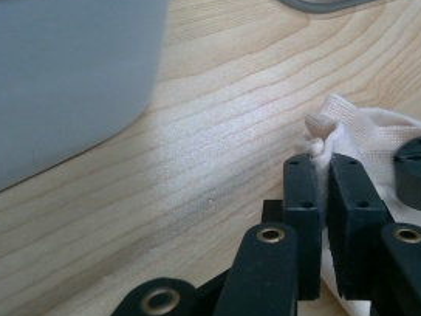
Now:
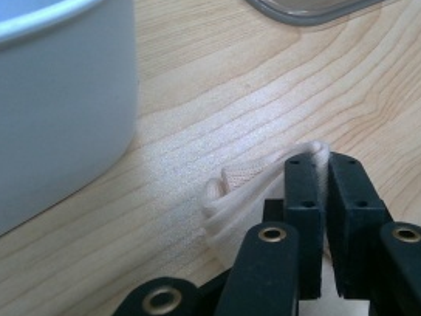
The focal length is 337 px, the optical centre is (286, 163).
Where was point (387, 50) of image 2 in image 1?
[390, 43]
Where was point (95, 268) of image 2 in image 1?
[110, 220]
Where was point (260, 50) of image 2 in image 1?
[271, 31]
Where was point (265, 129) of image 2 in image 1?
[274, 105]
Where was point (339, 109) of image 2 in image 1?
[343, 93]
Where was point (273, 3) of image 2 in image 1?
out of view
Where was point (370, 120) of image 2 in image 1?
[372, 106]
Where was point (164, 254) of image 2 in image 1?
[177, 212]
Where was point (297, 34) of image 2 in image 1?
[306, 20]
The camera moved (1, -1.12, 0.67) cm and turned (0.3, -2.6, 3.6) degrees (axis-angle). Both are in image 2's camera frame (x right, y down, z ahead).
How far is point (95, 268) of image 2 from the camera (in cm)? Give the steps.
In image 1: (110, 220)
Lens distortion: small
With the camera's turn undone = (110, 220) rotated by (-0.3, 2.6, -3.6) degrees = (133, 231)
Parallax in x = 133 − 95 = 38 px
Pixels from centre = 133 − 286 = -153 px
Depth = (focal length × move right − pixels from centre × move ahead) ÷ parallax = (337 × 1 − (-153) × 0.67) ÷ 38 = (337 − (-102.51)) ÷ 38 = 439.51 ÷ 38 = 11.6 cm
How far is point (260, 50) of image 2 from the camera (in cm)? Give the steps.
In image 1: (271, 31)
Lens distortion: small
With the camera's turn undone = (271, 31) rotated by (-0.3, 2.6, -3.6) degrees = (278, 34)
Parallax in x = 278 − 260 = 18 px
Pixels from centre = 278 − 286 = -8 px
Depth = (focal length × move right − pixels from centre × move ahead) ÷ parallax = (337 × 1 − (-8) × 0.67) ÷ 18 = (337 − (-5.36)) ÷ 18 = 342.36 ÷ 18 = 19.0 cm
